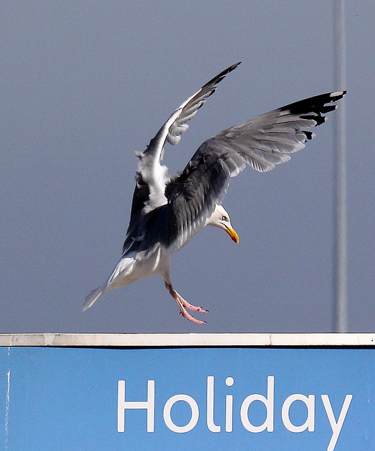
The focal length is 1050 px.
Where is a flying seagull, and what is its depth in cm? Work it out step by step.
Position in the image: (201, 183)
Edge pixels: (83, 306), (345, 92)
Size in pixels = √((345 - 83)² + (306 - 92)²) = 338 px
Physical size ≈ 97.0 cm
Depth = focal length × physical size / size in pixels = 1050 × 97.0 / 338 = 301.3 cm
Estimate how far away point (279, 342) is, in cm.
216.9
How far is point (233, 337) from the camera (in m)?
2.176
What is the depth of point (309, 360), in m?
2.174
